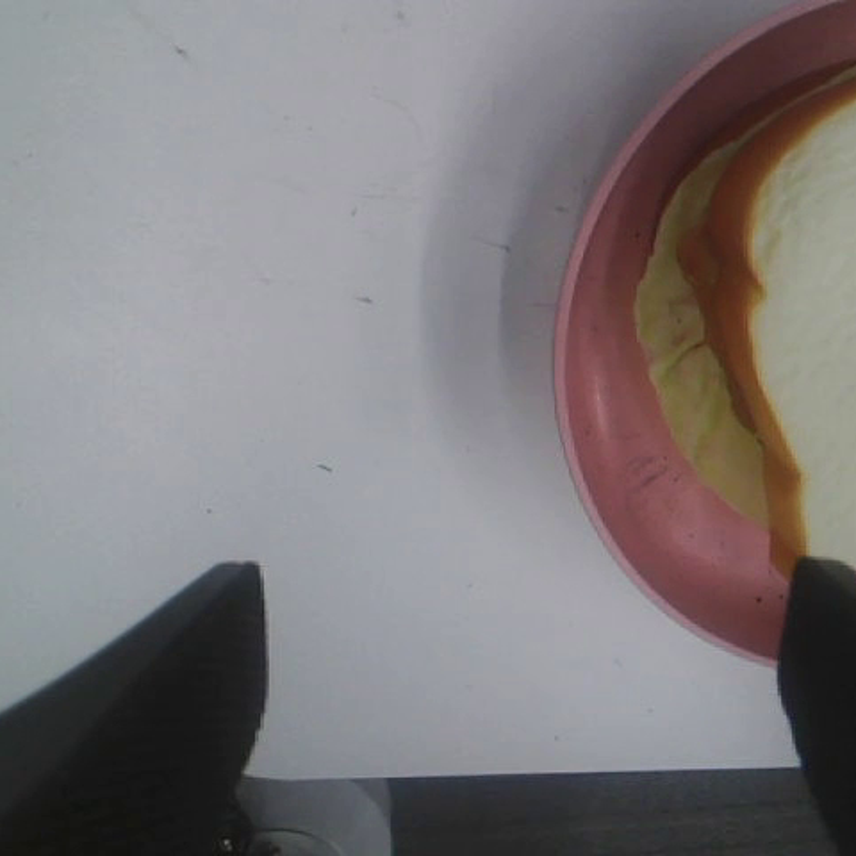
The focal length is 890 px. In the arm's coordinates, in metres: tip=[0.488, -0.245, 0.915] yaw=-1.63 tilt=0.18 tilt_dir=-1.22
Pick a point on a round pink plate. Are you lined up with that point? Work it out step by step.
Round pink plate: at (605, 464)
Spot straight below the gripper: (430, 346)
Error right in the picture ≈ 0.053 m
Error up in the picture ≈ -0.037 m
Picture right, in the arm's axes = (cos(yaw), sin(yaw)) = (cos(-1.63), sin(-1.63)) = (-0.059, -0.998)
Picture up, in the arm's axes = (-sin(yaw), cos(yaw)) = (0.998, -0.059)
Move = error right × picture right + error up × picture up = 0.053 × (-0.059, -0.998) + (-0.037) × (0.998, -0.059) = (-0.040, -0.051) m
New position = tip + move = (0.488, -0.245) + (-0.040, -0.051) = (0.448, -0.296) m
Distance to move = √((-0.040)² + (-0.051)²) = 0.065 m
Lined up (within 0.02 m)? 0.065 ≥ 0.02, so no
